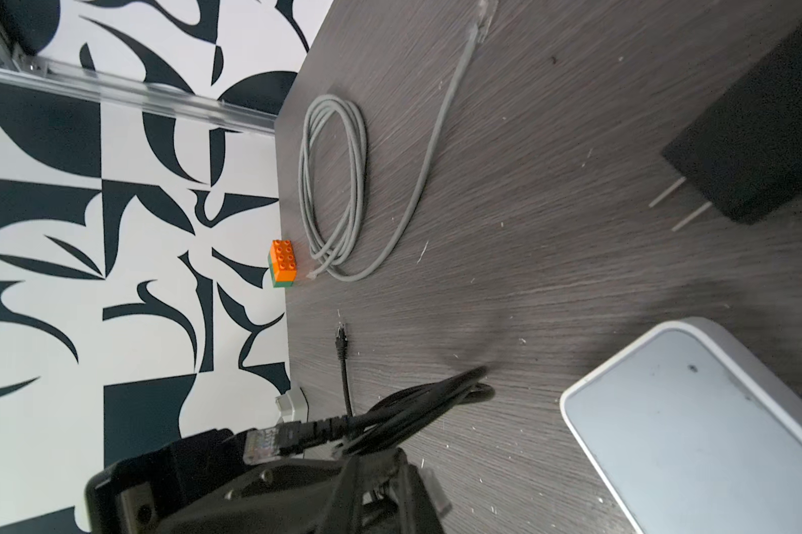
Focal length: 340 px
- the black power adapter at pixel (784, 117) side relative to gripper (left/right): right
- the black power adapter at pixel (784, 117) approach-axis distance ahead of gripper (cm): 5
